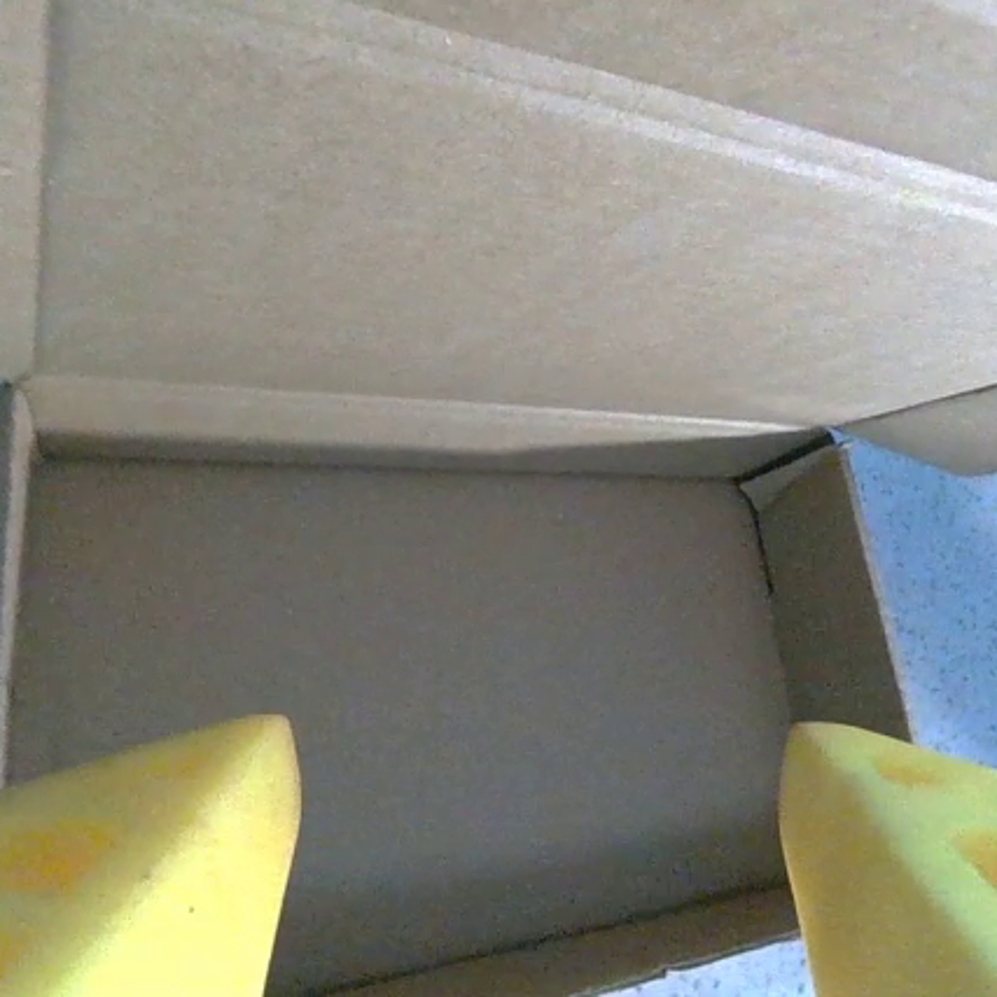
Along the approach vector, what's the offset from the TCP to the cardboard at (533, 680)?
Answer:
around 6.7 in
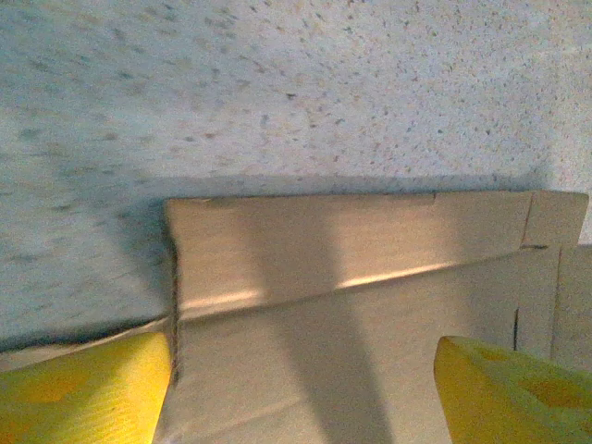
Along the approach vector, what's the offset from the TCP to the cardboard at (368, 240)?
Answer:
around 4.2 in
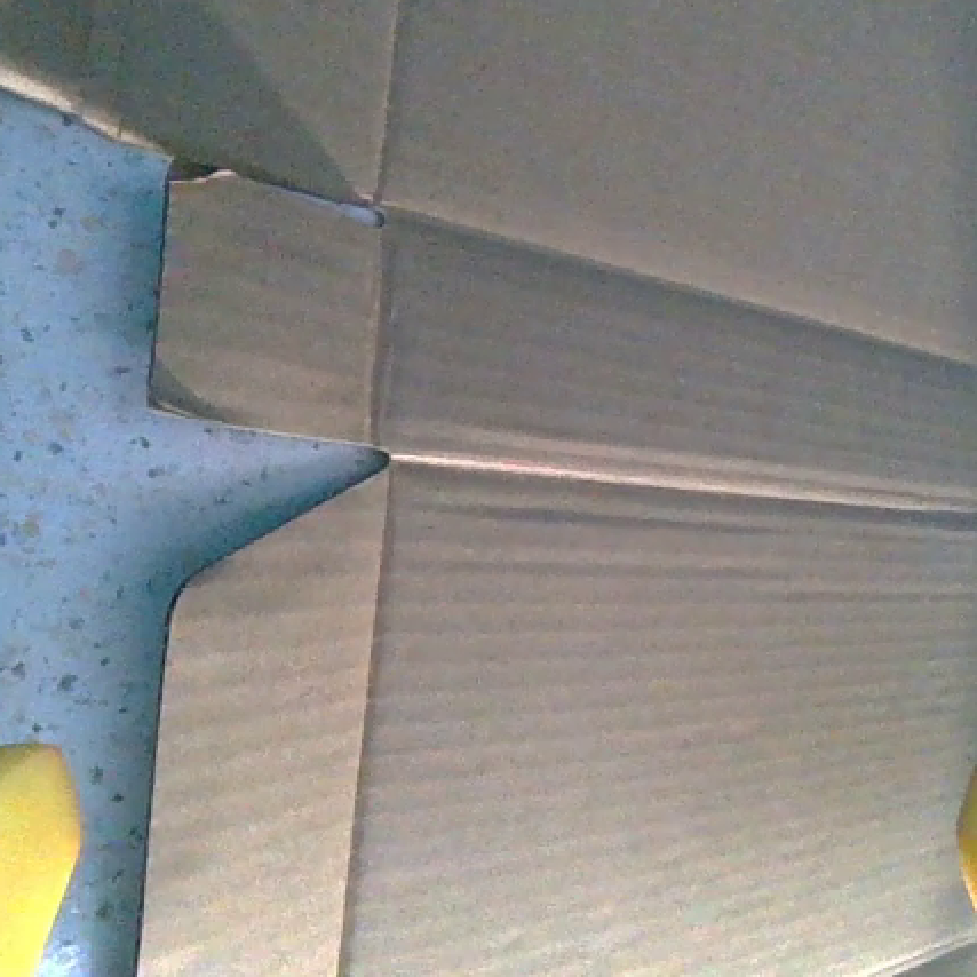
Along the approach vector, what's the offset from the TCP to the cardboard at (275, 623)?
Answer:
around 2.9 in
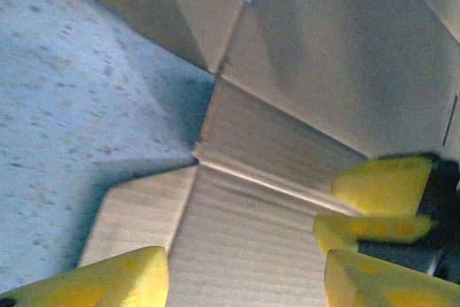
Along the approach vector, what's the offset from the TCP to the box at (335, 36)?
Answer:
around 7.6 in
